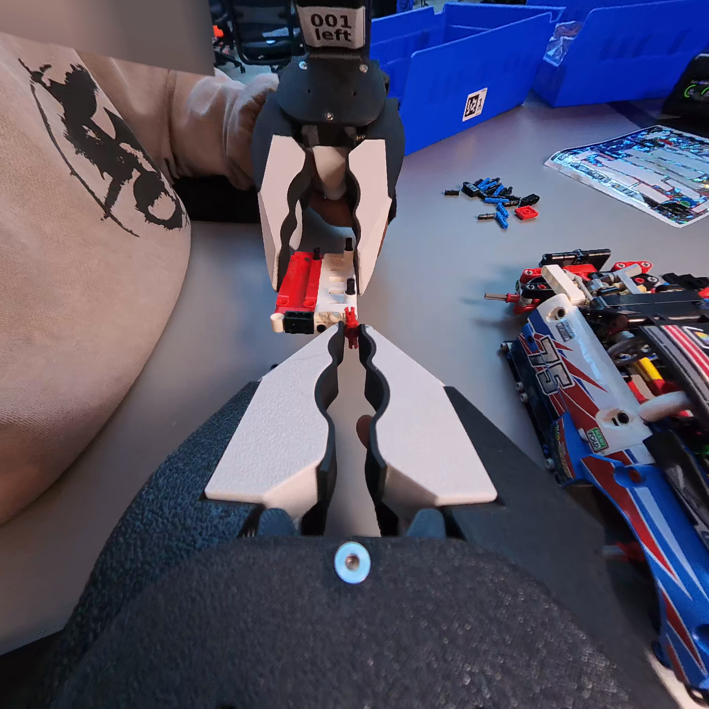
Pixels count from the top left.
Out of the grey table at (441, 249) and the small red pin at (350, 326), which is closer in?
The small red pin is closest.

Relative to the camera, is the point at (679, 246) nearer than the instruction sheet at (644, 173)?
Yes

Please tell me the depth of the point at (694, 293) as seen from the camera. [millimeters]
Roughly 162 mm.

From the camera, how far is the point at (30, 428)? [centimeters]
Around 16.2 cm.

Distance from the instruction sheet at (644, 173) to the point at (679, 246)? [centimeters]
Looks like 12.3 cm.

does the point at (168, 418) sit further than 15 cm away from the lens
Yes

